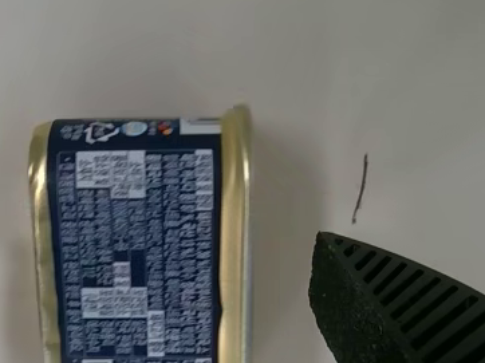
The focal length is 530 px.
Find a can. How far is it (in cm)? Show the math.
Position in the image: (144, 261)
Opposite edges: (38, 291), (250, 292)
Apparent size = sqrt((250 - 38)**2 + (292 - 291)**2) = 212 px
Physical size ~ 5.0 cm
Depth = focal length * physical size / apparent size = 530 * 5.0 / 212 = 12.5 cm
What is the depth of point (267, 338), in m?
0.19
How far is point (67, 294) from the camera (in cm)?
12.3
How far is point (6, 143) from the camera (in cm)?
16.4
